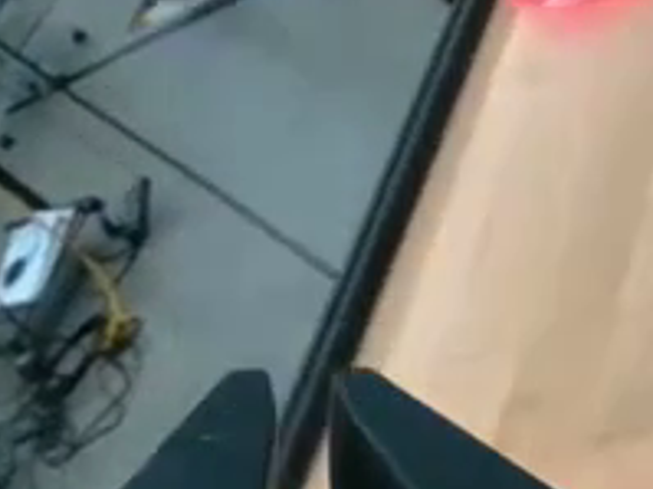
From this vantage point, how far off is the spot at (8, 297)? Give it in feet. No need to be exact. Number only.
10
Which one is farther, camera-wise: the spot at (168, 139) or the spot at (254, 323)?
spot at (168, 139)
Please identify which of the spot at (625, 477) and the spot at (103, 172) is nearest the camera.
spot at (625, 477)
